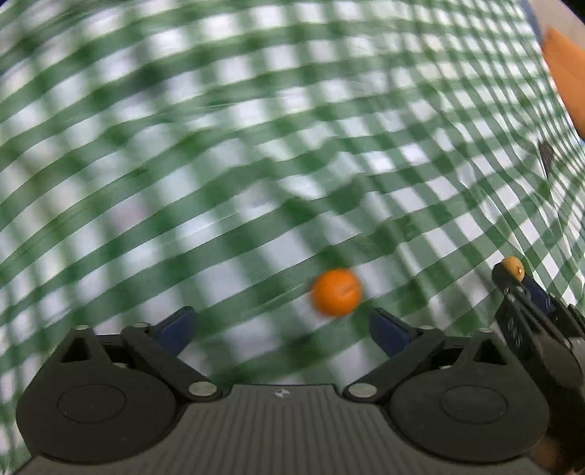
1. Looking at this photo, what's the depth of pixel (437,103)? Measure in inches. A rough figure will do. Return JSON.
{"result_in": 12}
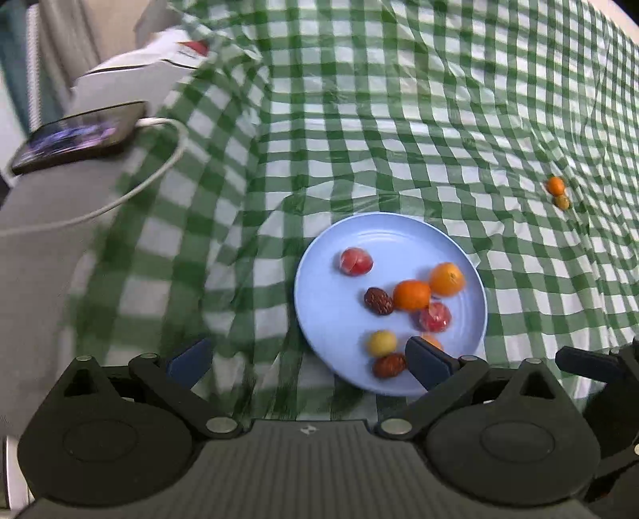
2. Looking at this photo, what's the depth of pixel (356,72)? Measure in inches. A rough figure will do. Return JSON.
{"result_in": 18}
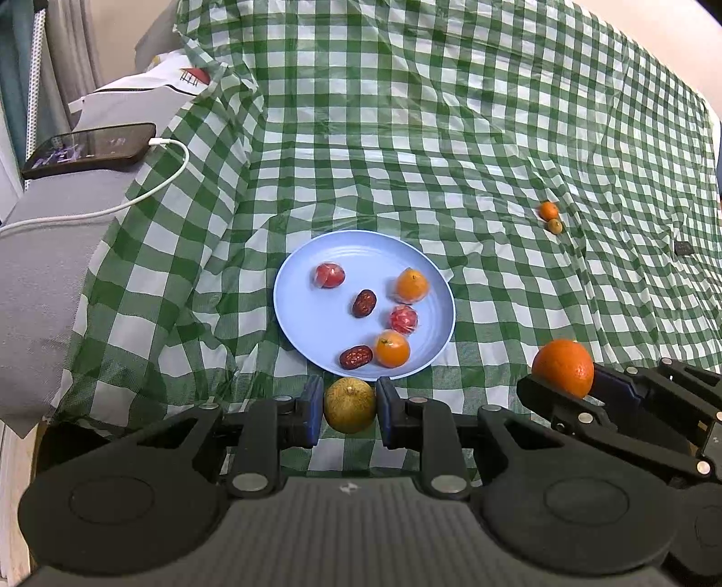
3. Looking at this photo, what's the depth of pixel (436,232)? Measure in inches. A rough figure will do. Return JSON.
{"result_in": 19}
